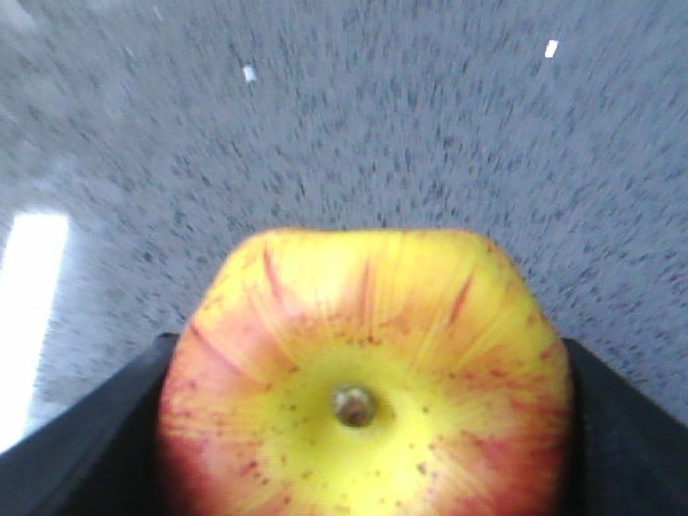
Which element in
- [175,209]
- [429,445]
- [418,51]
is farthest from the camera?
[418,51]

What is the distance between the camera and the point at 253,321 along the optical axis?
9.3cm

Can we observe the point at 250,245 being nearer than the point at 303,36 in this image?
Yes

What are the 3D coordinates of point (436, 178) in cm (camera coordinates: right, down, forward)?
(3.9, -3.4, 27.9)

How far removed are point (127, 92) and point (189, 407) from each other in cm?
22.9

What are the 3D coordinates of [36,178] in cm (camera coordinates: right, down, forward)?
(-12.6, -3.3, 27.8)

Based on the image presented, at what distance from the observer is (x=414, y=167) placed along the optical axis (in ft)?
0.921

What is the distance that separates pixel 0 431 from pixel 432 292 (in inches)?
8.56

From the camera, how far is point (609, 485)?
0.082 metres

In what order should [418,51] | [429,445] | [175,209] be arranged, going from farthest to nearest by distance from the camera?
[418,51], [175,209], [429,445]

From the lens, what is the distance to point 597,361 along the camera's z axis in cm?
10.2

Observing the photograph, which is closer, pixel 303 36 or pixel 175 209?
pixel 175 209

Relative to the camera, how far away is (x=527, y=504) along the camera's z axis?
0.291 feet

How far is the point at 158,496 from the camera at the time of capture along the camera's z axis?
9.6 centimetres

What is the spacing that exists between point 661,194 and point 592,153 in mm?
34

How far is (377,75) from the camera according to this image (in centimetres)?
29.3

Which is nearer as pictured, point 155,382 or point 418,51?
point 155,382

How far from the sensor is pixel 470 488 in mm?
87

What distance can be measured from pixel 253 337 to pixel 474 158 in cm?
20.8

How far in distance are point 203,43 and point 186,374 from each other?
235 millimetres

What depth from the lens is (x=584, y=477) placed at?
0.297 feet

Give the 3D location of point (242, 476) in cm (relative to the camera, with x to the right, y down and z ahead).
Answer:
(-1.3, 2.9, 9.0)

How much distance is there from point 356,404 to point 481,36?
0.248m
